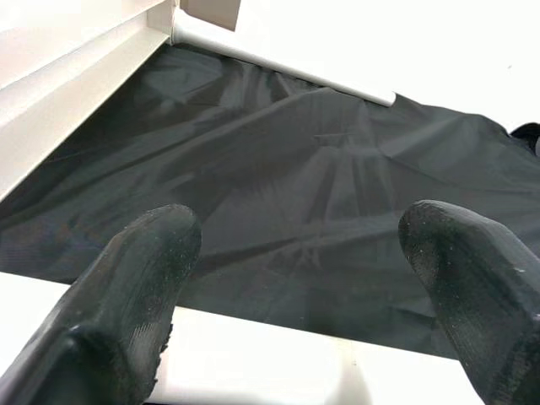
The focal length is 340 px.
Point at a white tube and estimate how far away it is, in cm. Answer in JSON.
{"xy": [191, 31], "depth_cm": 49.9}
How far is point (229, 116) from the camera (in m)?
0.386
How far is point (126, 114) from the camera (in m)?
0.331
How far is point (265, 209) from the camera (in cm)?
27.1
